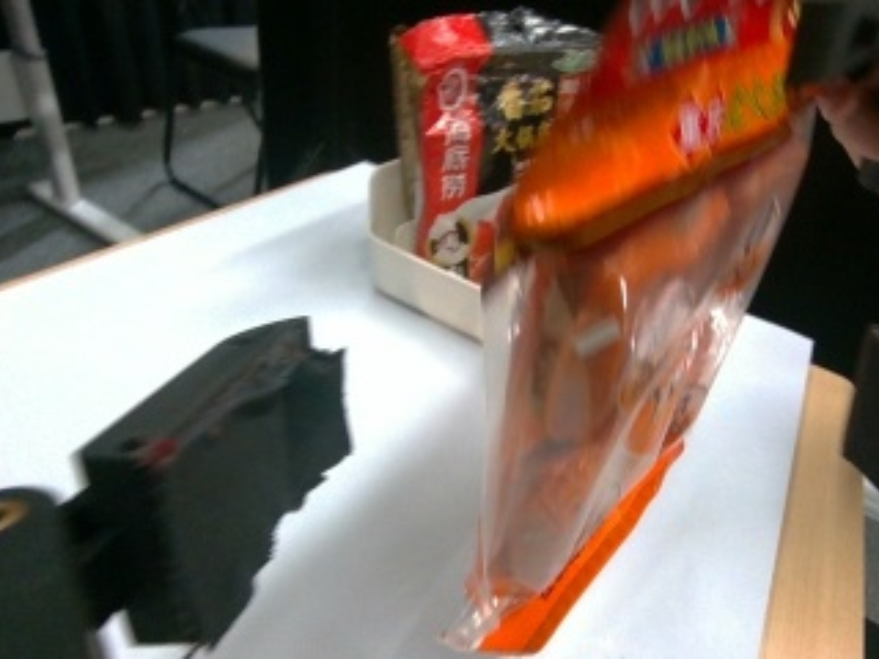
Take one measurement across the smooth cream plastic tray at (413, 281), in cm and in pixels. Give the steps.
Real size ≈ 11.6 cm
Opposite edges: (368, 196), (453, 328)
Size in the image = sqrt((453 - 368)^2 + (328 - 196)^2) = 157 px
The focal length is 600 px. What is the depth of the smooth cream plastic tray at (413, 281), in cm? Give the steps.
Depth = focal length * real size / size in the image = 600 * 11.6 / 157 = 44.3 cm
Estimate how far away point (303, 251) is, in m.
0.494
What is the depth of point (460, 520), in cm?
31.3
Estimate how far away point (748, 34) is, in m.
0.145
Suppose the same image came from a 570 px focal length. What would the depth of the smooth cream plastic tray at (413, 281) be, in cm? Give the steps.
Depth = focal length * real size / size in the image = 570 * 11.6 / 157 = 42.1 cm
